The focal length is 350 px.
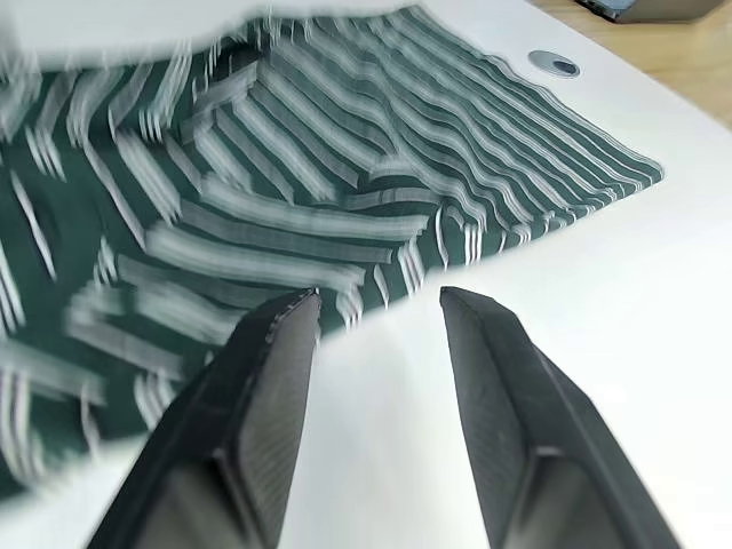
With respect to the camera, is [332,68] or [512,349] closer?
[512,349]

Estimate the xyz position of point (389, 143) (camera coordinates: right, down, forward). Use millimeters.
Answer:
(14, -99, 234)

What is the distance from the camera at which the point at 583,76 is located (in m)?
0.36

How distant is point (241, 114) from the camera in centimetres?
22.9

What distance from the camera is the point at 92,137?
7.72 inches

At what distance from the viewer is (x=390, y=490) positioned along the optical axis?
0.363 ft

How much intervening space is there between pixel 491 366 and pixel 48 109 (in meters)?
0.28

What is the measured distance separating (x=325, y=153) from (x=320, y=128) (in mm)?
26

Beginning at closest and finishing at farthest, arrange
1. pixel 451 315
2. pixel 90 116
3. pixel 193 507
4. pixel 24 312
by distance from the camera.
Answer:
pixel 193 507
pixel 451 315
pixel 24 312
pixel 90 116

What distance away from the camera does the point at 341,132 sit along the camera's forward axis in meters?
0.24

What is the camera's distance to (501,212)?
0.702ft

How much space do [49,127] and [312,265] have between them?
0.18 m

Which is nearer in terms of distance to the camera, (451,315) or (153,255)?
(451,315)

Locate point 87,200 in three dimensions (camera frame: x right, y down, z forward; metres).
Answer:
(-0.139, -0.044, 0.172)

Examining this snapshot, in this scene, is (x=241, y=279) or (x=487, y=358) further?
(x=241, y=279)

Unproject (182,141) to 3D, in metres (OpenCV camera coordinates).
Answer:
(-0.111, -0.089, 0.207)

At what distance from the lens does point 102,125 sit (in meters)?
0.20

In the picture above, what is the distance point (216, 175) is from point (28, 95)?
134mm

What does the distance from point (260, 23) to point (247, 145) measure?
167mm

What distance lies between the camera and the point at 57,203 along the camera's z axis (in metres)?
0.17

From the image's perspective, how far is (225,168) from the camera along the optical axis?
0.20 metres

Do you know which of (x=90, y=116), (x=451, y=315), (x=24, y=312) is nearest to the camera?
(x=451, y=315)

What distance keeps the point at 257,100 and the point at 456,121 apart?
14.6cm
